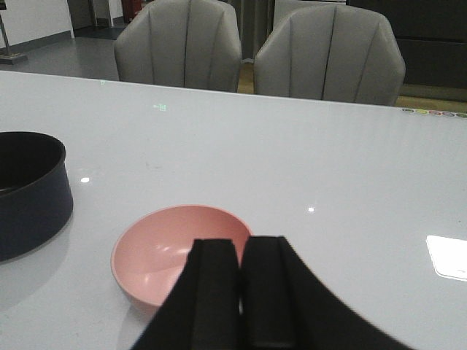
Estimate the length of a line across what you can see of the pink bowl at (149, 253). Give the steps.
Physical size: about 13.1 cm
Edges: (118, 282), (231, 214)
Size in the image = sqrt((231 - 118)^2 + (282 - 214)^2) = 132 px
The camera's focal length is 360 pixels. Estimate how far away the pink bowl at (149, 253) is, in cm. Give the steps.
Depth = focal length * physical size / size in the image = 360 * 13.1 / 132 = 35.7 cm
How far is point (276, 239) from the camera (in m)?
0.11
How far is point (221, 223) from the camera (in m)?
0.39
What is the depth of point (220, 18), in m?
1.18
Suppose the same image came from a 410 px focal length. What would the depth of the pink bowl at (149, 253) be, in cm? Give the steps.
Depth = focal length * physical size / size in the image = 410 * 13.1 / 132 = 40.7 cm
